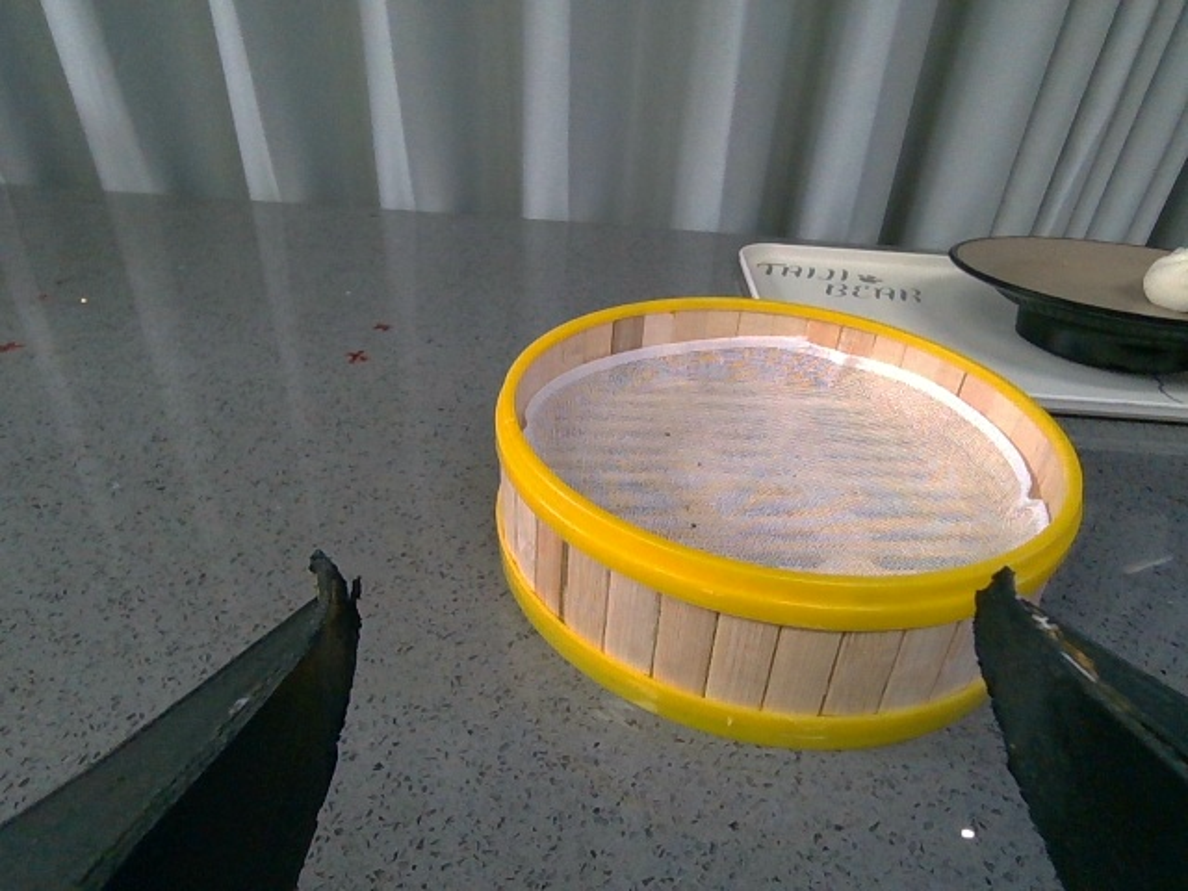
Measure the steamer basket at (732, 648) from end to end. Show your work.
True size: about 17.6 cm
Edges: (500, 454), (1040, 589)
Size in the image = sqrt((1040 - 500)^2 + (589 - 454)^2) = 557 px
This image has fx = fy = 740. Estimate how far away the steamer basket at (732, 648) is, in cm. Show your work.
Depth = focal length * true size / size in the image = 740 * 17.6 / 557 = 23.4 cm
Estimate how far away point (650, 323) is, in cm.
37.2
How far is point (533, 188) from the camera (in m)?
0.730
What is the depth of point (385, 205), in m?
0.749
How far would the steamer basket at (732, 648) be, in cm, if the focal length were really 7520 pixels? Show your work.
Depth = focal length * true size / size in the image = 7520 * 17.6 / 557 = 237.6 cm
